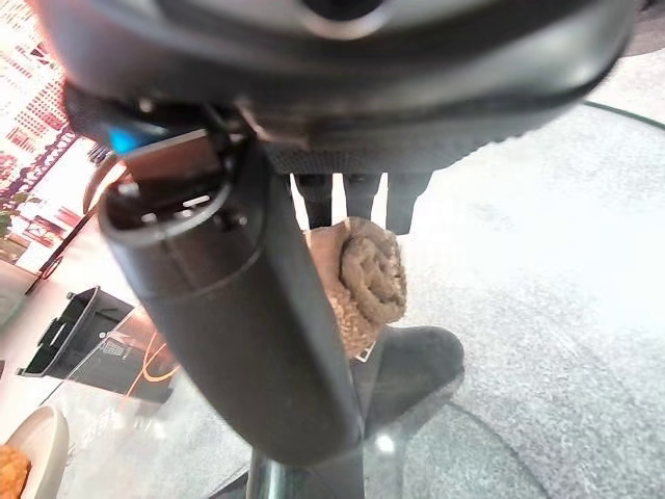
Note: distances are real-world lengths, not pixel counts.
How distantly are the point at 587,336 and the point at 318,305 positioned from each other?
1.551 ft

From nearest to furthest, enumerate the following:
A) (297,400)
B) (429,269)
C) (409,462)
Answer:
(297,400) → (409,462) → (429,269)

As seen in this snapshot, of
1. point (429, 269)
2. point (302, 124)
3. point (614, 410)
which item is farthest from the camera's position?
point (429, 269)

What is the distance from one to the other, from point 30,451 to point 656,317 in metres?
0.74

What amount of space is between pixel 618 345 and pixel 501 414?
0.547 ft

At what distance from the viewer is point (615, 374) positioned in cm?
37.1

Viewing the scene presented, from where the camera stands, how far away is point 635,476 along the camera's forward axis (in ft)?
1.04

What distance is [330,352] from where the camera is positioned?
3.83 inches

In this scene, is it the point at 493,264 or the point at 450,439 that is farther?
the point at 493,264

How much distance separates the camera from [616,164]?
0.52 metres

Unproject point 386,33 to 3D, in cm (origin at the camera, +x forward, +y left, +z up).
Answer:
(4.4, -0.8, 3.2)

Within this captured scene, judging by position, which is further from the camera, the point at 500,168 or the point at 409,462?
the point at 500,168

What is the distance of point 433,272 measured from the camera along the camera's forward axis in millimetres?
593

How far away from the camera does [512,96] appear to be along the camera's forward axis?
51mm

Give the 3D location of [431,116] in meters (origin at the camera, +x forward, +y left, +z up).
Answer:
(0.055, -0.018, 0.025)

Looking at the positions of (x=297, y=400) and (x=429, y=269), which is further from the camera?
(x=429, y=269)

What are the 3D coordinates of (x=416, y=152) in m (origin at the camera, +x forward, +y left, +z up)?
(0.064, -0.018, 0.022)

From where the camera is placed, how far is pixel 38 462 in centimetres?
31.7

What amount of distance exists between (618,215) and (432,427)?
0.42 meters

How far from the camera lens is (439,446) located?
0.43 meters

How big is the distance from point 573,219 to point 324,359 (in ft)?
1.90

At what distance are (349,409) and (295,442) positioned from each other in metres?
0.02

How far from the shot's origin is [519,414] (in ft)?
1.31
